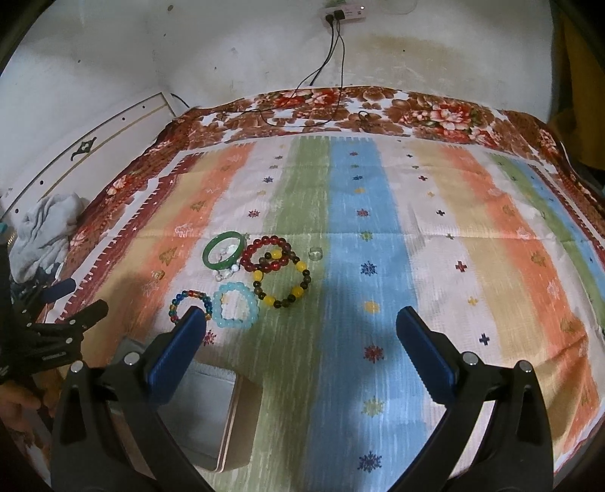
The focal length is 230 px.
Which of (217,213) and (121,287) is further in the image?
(217,213)

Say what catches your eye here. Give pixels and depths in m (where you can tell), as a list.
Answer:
- metal tin [204, 413]: 0.128 m
- clear ring [316, 254]
- dark red bead bracelet [267, 254]
- yellow-and-dark bead bracelet [283, 282]
- green bangle [223, 250]

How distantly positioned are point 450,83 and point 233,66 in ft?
3.349

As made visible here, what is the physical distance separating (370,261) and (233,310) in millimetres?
191

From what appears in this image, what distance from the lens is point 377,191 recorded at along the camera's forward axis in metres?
0.417

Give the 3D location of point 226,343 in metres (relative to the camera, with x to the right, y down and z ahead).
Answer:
(-0.089, 0.115, 0.244)

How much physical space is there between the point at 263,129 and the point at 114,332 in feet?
2.397

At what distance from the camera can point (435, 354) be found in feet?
0.223

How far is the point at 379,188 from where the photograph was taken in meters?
0.424

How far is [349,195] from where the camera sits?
1.366 feet

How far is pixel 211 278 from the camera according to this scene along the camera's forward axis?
1.035 feet

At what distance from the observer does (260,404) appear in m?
0.190

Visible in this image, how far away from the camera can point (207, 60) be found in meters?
0.813

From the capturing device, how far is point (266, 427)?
17.2 centimetres

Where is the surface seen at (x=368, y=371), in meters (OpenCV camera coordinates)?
(0.067, 0.129, 0.204)

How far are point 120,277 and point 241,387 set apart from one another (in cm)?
33.9

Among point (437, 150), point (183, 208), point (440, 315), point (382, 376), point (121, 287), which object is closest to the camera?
point (382, 376)

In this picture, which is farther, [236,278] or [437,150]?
[437,150]
